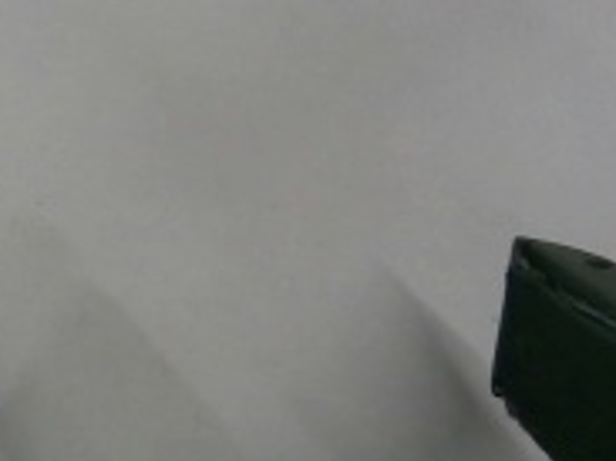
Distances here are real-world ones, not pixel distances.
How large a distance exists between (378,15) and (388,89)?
0.058 ft

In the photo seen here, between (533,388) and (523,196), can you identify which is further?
(523,196)

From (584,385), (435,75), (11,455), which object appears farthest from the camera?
(435,75)

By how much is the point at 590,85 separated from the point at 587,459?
89 millimetres

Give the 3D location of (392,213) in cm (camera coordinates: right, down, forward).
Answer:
(1.4, -0.3, 13.1)

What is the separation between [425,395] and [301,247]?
0.031 m

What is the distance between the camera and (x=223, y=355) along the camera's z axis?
0.115m

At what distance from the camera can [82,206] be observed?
121 millimetres

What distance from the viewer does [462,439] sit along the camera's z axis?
116 mm

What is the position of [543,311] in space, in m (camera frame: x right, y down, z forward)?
(0.026, 0.009, 0.088)

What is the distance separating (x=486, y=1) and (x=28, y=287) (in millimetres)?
106

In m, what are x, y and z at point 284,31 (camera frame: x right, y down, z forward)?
(-0.005, -0.038, 0.144)

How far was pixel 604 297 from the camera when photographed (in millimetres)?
82

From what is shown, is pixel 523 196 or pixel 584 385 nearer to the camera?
pixel 584 385

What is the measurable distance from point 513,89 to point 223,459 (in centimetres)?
8.8

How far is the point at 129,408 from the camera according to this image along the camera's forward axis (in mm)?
108

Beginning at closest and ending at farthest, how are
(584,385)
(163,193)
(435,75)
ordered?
(584,385) < (163,193) < (435,75)

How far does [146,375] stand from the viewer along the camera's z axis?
0.111m

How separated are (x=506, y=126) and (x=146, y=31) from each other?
0.069 meters

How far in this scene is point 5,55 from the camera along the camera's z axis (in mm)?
131

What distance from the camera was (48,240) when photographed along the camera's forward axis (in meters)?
0.117

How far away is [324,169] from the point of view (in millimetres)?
132

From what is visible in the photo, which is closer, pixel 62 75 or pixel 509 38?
pixel 62 75
